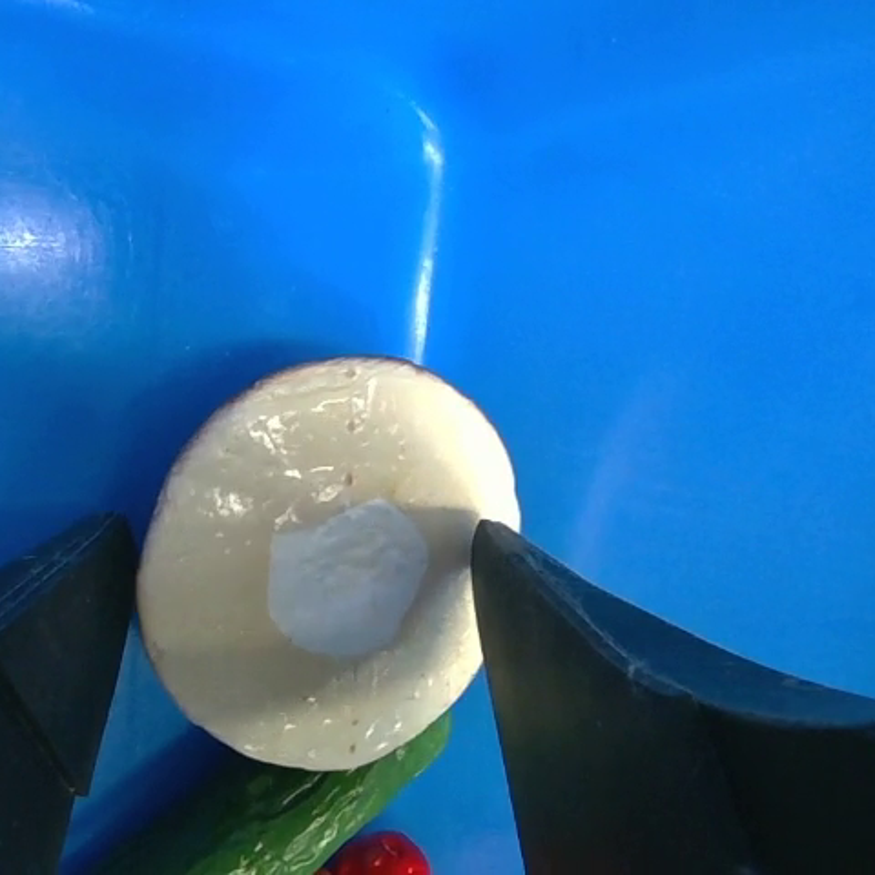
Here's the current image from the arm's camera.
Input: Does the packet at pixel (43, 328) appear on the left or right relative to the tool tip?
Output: There isn't a packet in this view.
